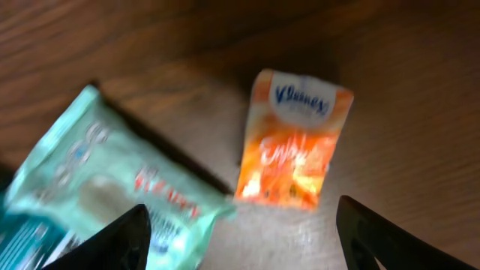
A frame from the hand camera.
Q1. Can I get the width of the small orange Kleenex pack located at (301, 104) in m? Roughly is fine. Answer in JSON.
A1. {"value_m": 0.05}

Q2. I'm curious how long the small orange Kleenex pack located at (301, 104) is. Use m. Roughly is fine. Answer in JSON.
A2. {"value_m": 0.07}

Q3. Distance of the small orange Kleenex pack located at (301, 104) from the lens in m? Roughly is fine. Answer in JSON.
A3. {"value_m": 0.13}

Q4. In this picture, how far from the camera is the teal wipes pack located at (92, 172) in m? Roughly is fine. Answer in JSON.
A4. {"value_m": 0.14}

